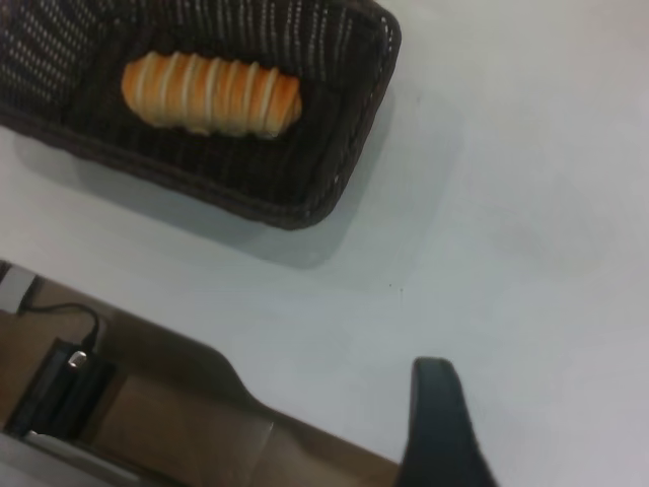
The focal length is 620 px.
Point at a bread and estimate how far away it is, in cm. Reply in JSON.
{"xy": [211, 93], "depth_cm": 49.4}
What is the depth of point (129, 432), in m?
1.356
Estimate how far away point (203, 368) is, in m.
1.393
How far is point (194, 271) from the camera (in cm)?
51.1
